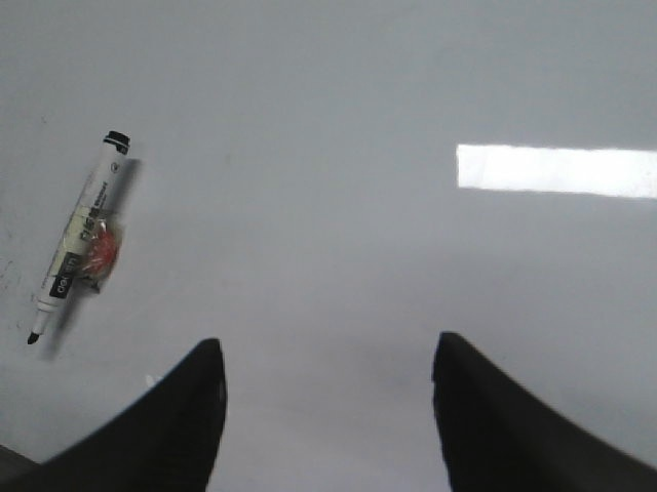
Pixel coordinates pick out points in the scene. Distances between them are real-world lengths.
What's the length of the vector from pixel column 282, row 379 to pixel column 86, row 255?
6.3 inches
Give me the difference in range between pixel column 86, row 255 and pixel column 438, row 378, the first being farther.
8.7 inches
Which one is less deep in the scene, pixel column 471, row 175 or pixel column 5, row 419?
pixel column 471, row 175
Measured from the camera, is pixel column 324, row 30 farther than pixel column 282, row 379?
yes
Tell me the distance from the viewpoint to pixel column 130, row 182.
14.0 inches
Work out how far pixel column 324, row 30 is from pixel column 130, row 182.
6.7 inches
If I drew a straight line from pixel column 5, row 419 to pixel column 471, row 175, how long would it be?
13.3 inches
